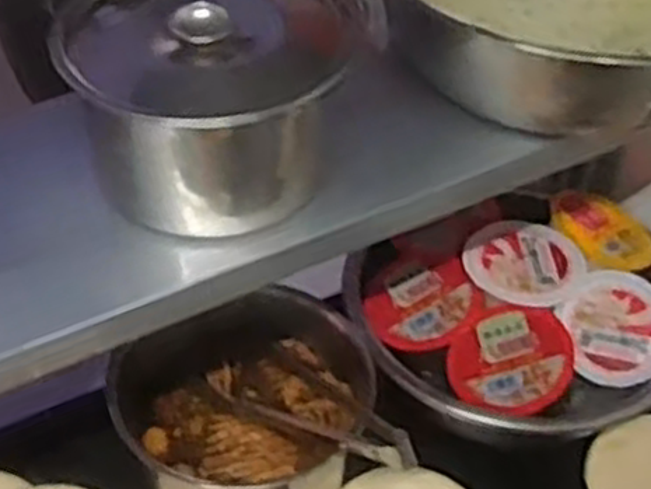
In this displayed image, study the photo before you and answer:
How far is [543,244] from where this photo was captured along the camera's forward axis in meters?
0.81

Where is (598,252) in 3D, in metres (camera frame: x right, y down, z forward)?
(0.218, 0.009, 0.833)

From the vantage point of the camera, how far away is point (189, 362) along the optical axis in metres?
0.81

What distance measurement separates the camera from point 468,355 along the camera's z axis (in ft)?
2.52

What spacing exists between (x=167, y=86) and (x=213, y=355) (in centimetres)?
36.3

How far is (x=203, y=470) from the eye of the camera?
72.9 centimetres

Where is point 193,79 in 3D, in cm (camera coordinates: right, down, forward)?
(-6.7, -8.3, 50.8)

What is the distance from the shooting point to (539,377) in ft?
2.45

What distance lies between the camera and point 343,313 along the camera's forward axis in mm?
794

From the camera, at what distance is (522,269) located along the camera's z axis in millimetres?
799

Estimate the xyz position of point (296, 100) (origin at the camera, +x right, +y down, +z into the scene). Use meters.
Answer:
(-0.016, -0.072, 0.516)

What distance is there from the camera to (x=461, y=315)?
0.78 meters

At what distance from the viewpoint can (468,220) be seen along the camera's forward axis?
83.6 centimetres
